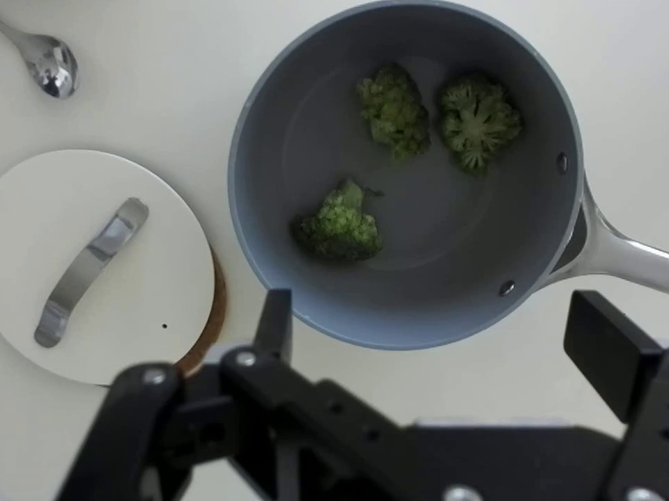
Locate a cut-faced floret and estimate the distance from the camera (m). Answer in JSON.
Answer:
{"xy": [479, 122], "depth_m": 0.355}

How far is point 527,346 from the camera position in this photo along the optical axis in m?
0.446

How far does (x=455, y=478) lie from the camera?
0.239 feet

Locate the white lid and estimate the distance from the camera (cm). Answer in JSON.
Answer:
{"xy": [126, 313], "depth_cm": 42.3}

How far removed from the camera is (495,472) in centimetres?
8.4

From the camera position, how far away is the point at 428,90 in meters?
0.372

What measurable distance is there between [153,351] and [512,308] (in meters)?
0.294

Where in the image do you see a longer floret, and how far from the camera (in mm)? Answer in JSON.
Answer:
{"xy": [395, 112], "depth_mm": 339}

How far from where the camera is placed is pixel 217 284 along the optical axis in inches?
16.86

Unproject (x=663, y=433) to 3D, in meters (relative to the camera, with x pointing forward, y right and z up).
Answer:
(0.085, 0.055, -0.030)

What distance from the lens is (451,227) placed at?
402mm

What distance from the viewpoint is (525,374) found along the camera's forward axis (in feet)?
1.490

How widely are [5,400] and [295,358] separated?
0.886ft

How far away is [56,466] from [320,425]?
51.2cm

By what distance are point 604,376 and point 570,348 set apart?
22 mm

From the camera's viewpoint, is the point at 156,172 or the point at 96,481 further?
the point at 156,172

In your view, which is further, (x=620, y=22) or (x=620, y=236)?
(x=620, y=22)

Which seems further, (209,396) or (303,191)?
(303,191)

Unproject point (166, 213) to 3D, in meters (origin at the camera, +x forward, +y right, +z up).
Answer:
(0.400, -0.132, 0.029)

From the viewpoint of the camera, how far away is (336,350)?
45.0 cm
